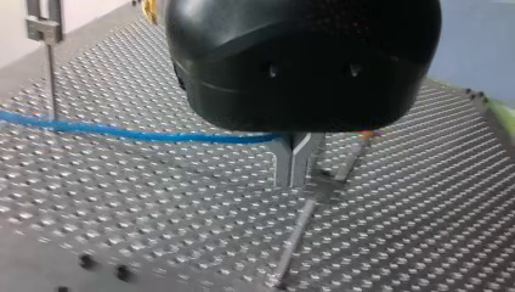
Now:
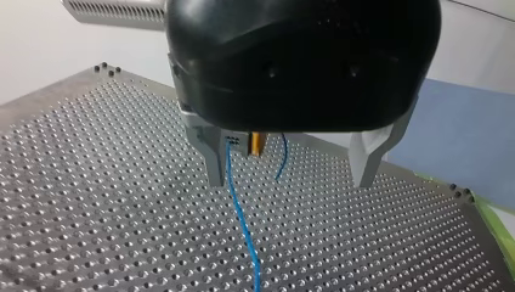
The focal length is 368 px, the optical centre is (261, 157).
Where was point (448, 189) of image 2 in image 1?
[463, 93]
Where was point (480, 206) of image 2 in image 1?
[493, 105]
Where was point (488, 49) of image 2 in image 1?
out of view
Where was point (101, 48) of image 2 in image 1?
out of view
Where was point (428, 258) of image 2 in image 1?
[446, 142]
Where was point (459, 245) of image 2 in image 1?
[474, 133]
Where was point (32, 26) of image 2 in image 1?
out of view
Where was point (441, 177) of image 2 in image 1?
[456, 85]
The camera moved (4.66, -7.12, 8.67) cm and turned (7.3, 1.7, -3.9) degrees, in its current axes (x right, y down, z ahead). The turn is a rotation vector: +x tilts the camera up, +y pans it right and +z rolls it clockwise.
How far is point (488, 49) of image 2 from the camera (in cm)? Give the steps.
In image 1: out of view, so can't triangulate
Estimated depth ≈ 99.7 cm
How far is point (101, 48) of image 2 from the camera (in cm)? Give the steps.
In image 1: out of view, so can't triangulate
Estimated depth ≈ 122.9 cm
